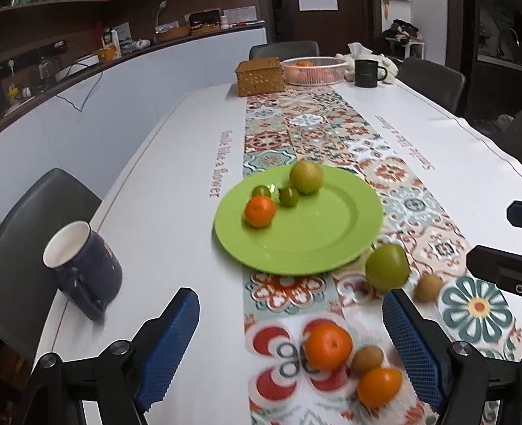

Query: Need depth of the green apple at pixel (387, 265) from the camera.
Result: 23.7 centimeters.
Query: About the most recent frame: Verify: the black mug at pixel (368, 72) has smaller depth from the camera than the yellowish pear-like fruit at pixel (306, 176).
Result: No.
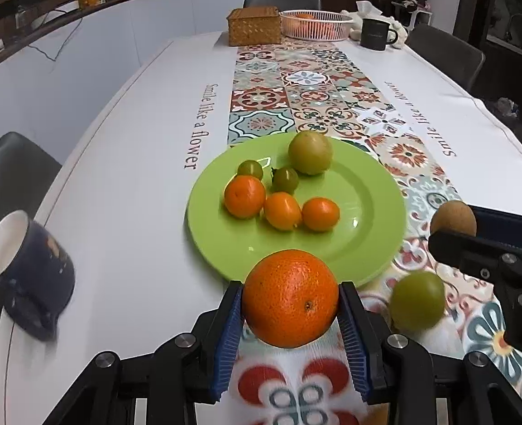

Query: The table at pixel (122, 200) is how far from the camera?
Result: 31.5 centimeters.
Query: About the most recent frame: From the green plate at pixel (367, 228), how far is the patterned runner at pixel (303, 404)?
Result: 16.9 centimeters.
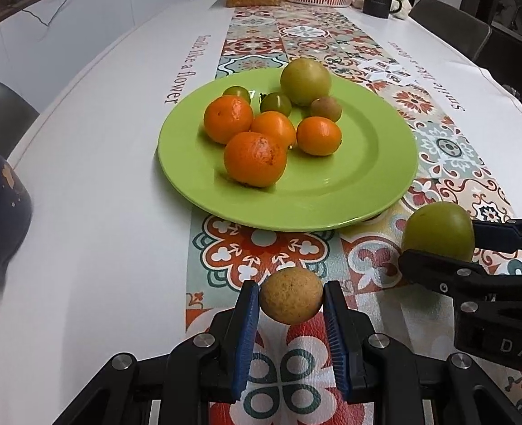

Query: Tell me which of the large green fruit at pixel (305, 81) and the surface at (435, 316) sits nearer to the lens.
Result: The surface at (435, 316).
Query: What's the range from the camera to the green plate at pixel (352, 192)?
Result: 18.1 centimeters.
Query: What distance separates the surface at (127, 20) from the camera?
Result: 129.1 centimeters.
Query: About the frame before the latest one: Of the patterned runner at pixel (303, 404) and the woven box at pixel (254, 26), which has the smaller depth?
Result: The patterned runner.
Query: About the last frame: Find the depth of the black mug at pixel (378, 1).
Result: 58.4 centimeters.
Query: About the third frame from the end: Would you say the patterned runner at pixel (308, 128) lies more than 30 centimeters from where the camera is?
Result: Yes.
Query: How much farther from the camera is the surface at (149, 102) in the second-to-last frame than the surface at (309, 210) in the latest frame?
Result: 32.6 centimeters.
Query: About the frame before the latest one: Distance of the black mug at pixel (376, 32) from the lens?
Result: 66.0 centimeters.
